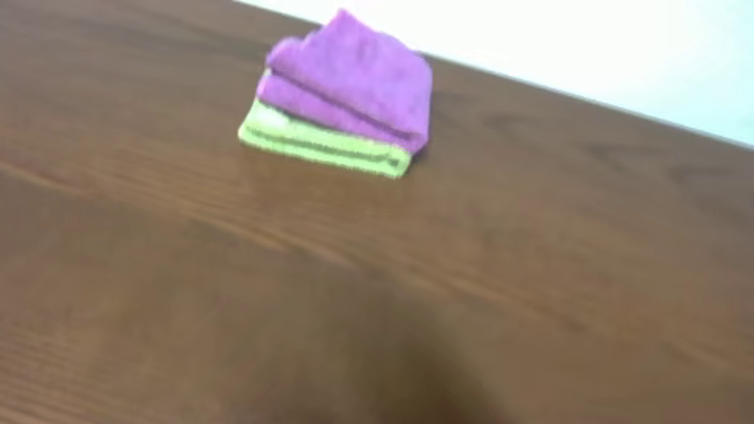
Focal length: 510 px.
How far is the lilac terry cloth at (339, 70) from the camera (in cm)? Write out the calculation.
True size ~ 14.4 cm
Endpoints: (274, 48), (429, 100)
Apparent size = sqrt((429 - 274)**2 + (100 - 48)**2) = 163 px
Distance = focal length * true size / apparent size = 510 * 14.4 / 163 = 45.1 cm
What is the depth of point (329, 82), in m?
0.416
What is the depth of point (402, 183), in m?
0.461
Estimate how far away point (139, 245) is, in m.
0.369
